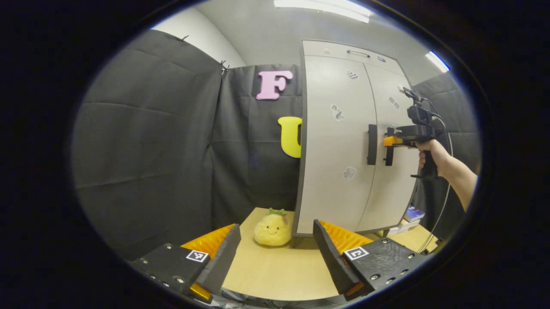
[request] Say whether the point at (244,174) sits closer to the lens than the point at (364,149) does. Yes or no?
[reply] no
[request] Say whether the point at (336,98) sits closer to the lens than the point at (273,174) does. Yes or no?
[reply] yes
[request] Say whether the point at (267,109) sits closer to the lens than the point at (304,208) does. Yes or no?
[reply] no
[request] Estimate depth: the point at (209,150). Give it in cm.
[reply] 99.0cm
